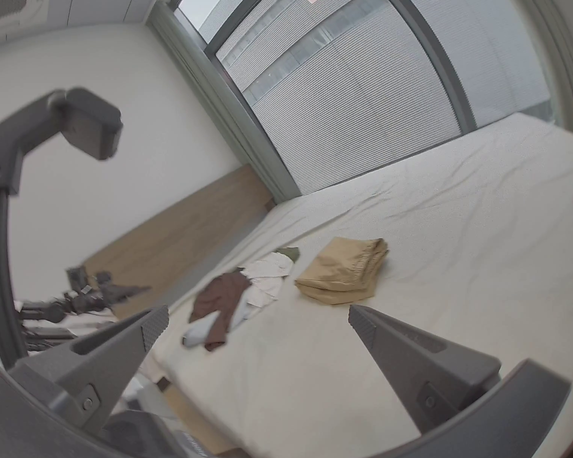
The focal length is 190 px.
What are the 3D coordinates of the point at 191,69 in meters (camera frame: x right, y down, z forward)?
(-0.799, -1.407, 1.251)

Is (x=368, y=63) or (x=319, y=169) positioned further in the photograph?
(x=319, y=169)

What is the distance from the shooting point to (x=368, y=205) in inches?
34.52

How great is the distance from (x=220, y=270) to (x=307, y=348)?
2.526 feet

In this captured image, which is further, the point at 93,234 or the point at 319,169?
the point at 319,169

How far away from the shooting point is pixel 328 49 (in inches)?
40.22

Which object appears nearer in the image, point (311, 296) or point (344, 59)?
point (311, 296)

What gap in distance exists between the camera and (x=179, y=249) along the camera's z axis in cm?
106.7

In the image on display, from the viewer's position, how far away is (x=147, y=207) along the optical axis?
3.302 ft

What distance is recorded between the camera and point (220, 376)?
437mm

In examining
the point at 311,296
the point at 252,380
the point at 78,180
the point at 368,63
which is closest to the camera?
the point at 252,380

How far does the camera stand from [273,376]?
1.278 ft

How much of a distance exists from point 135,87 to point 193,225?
1221 mm

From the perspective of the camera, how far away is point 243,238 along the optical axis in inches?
56.58

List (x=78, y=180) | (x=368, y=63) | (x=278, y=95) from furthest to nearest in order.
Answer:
1. (x=278, y=95)
2. (x=368, y=63)
3. (x=78, y=180)

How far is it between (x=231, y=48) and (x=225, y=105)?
1.850 ft

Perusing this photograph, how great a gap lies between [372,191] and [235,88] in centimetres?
144.1

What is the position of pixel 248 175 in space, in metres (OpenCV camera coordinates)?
(-0.328, -0.466, 1.630)

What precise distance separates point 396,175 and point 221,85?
4.855ft

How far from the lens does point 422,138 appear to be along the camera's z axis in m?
1.120

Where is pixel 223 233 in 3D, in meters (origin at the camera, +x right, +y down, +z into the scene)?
(-0.437, 0.033, 1.321)

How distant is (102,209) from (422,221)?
1486mm

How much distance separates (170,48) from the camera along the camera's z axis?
3.878 ft
